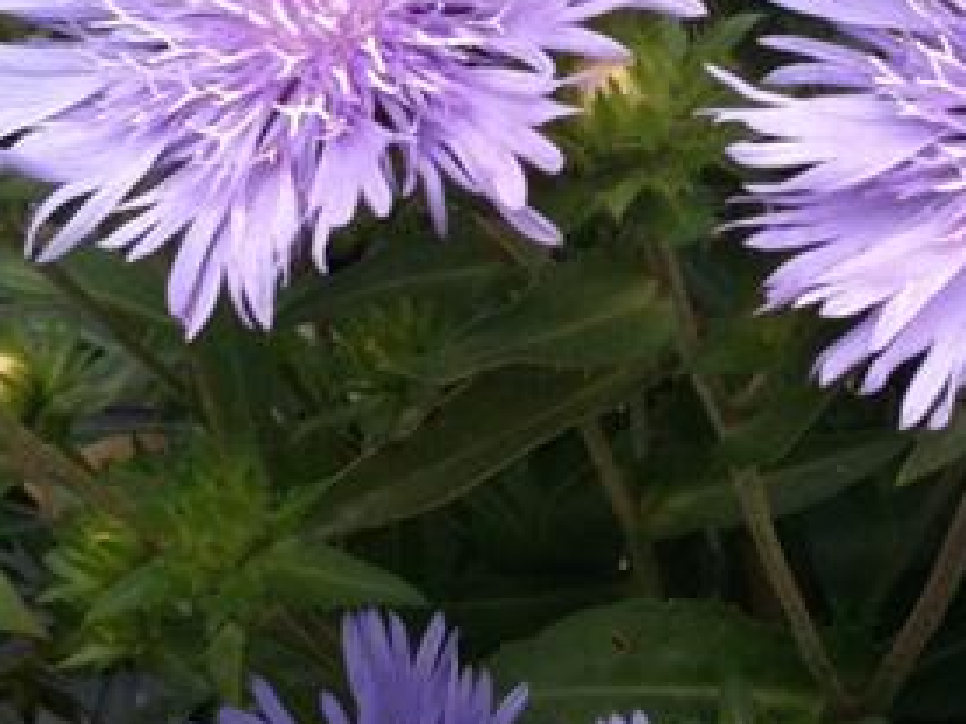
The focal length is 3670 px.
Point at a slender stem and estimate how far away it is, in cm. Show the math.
Position in the image: (750, 498)
Opposite edges: (656, 250), (838, 704)
Size in the image = sqrt((838 - 656)^2 + (704 - 250)^2) = 489 px
Physical size ≈ 5.1 cm
Depth = focal length * physical size / size in the image = 3670 * 5.1 / 489 = 38.3 cm
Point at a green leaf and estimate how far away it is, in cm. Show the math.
Position in the image: (470, 445)
Opposite edges: (316, 522), (642, 368)
Size in the image = sqrt((642 - 316)^2 + (522 - 368)^2) = 361 px
Physical size ≈ 3.7 cm
Depth = focal length * physical size / size in the image = 3670 * 3.7 / 361 = 37.6 cm
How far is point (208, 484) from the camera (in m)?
0.386
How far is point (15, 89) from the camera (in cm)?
33.7
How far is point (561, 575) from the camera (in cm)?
44.3
